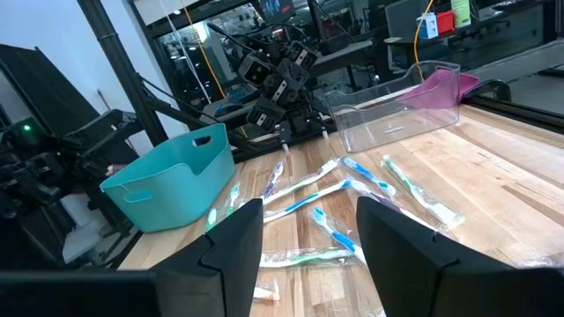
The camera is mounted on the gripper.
Input: How long is a straight line from the fingertips to the toothbrush seen at 318,215?
A: 0.330 m
B: 0.596 m
Output: A
